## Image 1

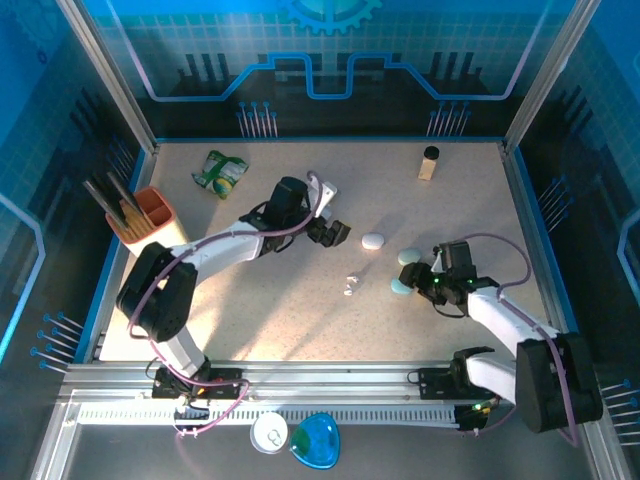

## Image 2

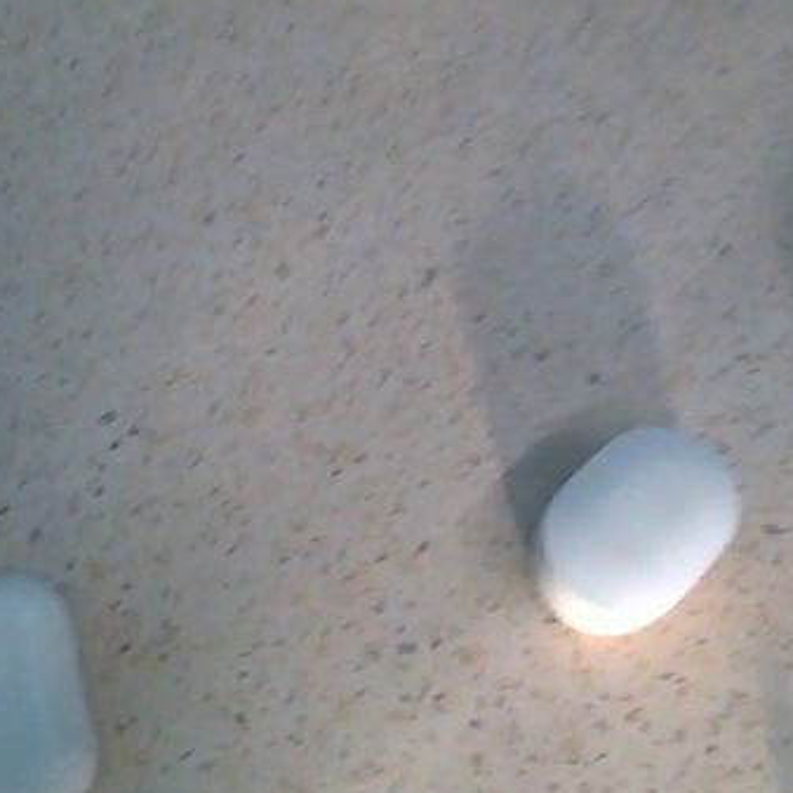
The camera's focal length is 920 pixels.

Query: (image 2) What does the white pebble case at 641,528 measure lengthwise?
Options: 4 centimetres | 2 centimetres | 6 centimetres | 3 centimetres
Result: 6 centimetres
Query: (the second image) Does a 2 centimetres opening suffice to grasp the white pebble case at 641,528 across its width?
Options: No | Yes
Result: No
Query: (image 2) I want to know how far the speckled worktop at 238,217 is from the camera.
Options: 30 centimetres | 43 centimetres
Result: 30 centimetres
